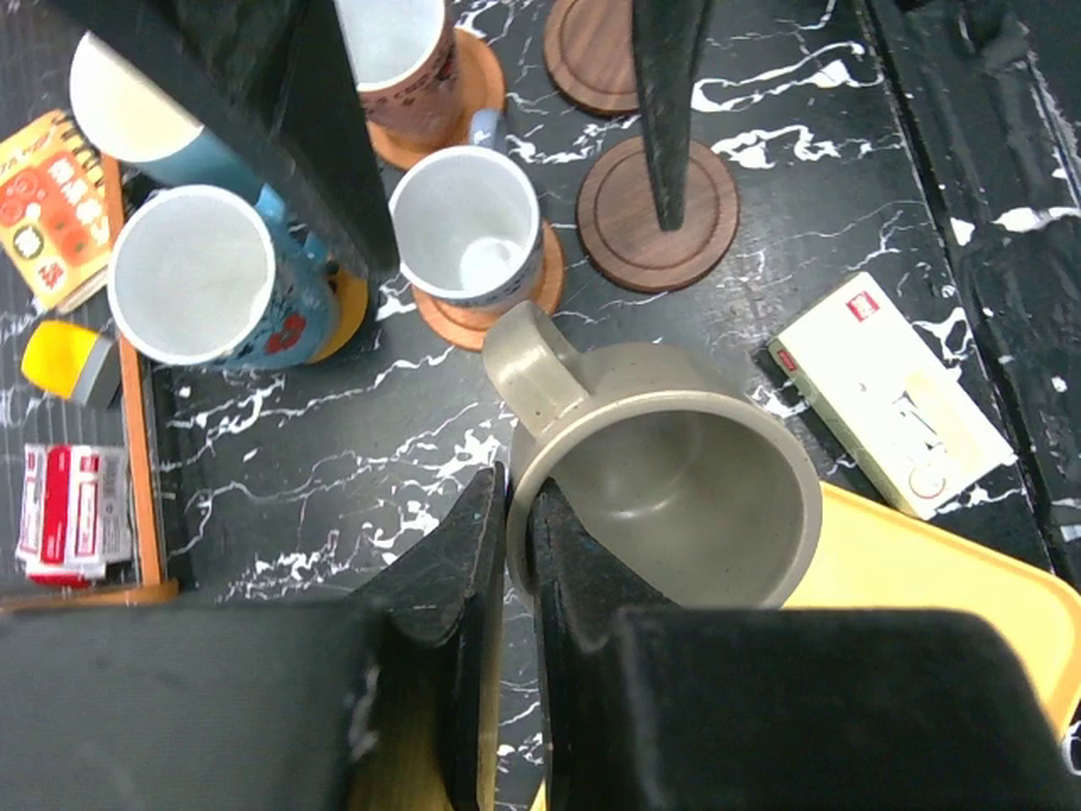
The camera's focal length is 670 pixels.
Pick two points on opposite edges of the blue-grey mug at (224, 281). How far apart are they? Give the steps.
Actual size ≈ 7.9 cm
Edges: (222, 367), (227, 192)
Size in the image = √((227 − 222)² + (367 − 192)²) = 175 px
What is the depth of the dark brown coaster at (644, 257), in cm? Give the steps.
Actual size ≈ 8.7 cm
Edges: (578, 209), (736, 222)
Size in the image = √((736 − 578)² + (222 − 209)²) = 159 px
Distance from the camera = focal length × actual size ÷ size in the image = 670 × 8.7 ÷ 159 = 36.7 cm
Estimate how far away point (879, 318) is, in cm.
32.2
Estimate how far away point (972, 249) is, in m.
0.35
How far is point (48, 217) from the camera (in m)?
0.41
